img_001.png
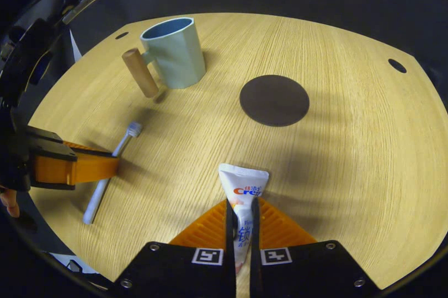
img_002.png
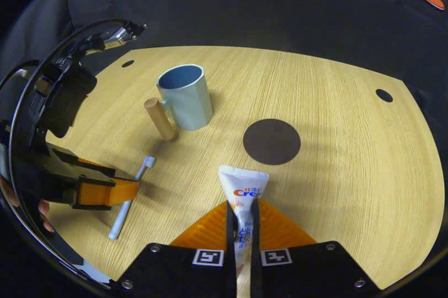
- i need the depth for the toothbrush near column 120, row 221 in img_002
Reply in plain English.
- About 6.4 in from the camera.
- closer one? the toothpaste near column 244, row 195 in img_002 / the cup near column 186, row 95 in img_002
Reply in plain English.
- Looks like the toothpaste.
